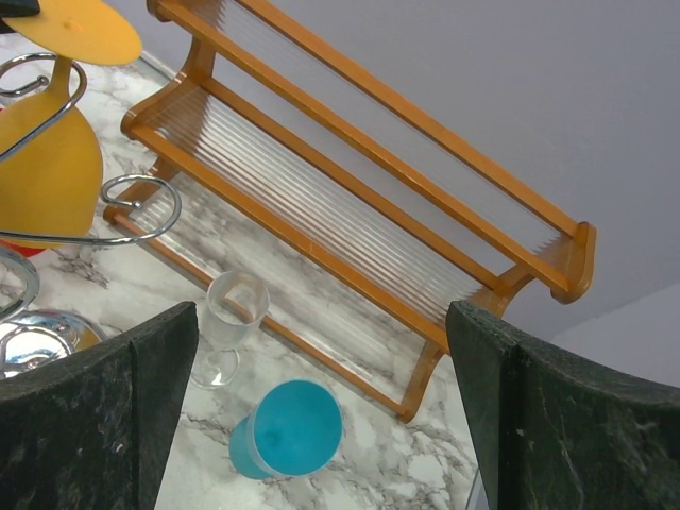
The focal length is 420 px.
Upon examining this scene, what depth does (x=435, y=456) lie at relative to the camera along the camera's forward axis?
578 mm

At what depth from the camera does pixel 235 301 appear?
1.233ft

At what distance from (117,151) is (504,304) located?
59.0 cm

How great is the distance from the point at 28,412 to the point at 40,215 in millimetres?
289

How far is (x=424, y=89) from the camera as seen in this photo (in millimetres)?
551

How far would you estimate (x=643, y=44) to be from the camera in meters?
0.413

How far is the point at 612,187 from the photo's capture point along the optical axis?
1.699ft

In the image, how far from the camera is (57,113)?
0.242 m

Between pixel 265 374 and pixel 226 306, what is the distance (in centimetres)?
20.4

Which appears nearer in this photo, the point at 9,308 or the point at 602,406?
the point at 602,406

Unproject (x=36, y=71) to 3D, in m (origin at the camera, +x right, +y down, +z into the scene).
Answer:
(-0.471, -0.286, 0.637)

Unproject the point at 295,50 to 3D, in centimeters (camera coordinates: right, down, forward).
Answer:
(-5.0, -22.3, 45.0)

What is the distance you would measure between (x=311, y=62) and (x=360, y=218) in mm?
225

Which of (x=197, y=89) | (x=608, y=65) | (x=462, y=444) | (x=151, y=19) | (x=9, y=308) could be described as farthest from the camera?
(x=151, y=19)

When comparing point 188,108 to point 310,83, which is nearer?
point 310,83

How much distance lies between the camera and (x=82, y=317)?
489 millimetres

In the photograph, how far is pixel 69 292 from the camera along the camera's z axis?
1.660ft

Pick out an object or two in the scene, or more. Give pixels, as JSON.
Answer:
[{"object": "clear glass", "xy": [232, 317]}, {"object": "yellow glass", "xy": [48, 159]}]
